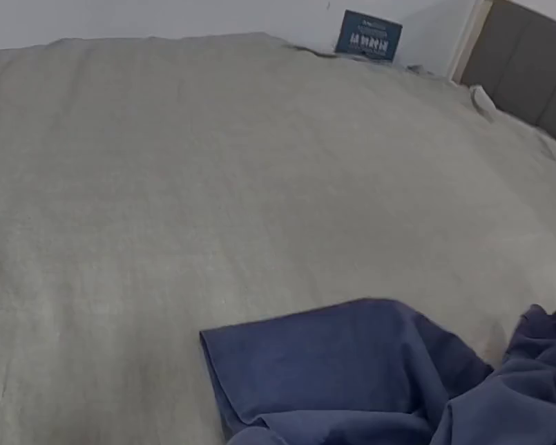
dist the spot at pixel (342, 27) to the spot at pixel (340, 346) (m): 0.968
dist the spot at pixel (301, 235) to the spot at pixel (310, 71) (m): 0.488
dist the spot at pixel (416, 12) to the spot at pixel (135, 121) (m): 0.924
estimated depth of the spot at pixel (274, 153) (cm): 41.7
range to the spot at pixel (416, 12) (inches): 38.9
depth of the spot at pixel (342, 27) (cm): 98.0
